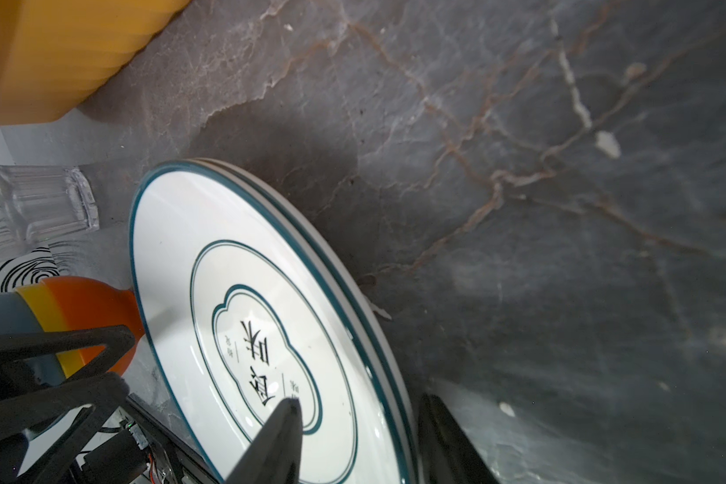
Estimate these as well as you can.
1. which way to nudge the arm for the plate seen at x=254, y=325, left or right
left
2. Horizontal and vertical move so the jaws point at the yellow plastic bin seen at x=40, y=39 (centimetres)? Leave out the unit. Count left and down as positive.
11.8, -10.2
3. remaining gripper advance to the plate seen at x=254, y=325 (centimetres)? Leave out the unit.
5.4
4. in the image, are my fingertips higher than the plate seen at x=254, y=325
no
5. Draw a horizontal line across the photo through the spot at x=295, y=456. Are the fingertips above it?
yes
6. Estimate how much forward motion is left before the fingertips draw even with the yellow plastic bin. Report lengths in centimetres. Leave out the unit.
7.1
